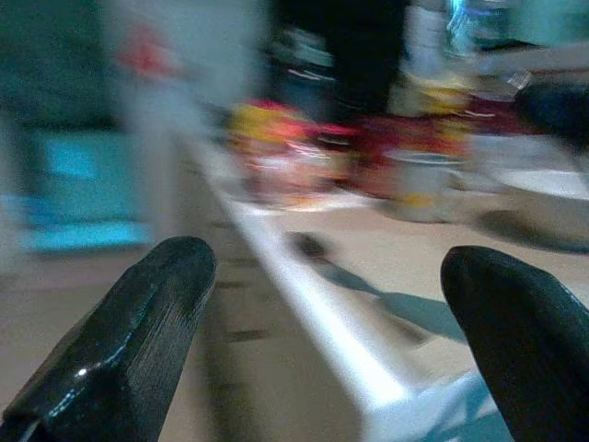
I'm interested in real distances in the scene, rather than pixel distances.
distance from the spot at column 368, row 266 to the spot at column 490, row 277: 224 millimeters
camera-nearest of the spot at column 490, row 277 and the spot at column 374, row 205: The spot at column 490, row 277
depth at the spot at column 264, row 226: 384 millimeters
depth at the spot at column 368, row 266: 305 millimeters
the spot at column 176, row 332 distance from lens: 74 millimeters
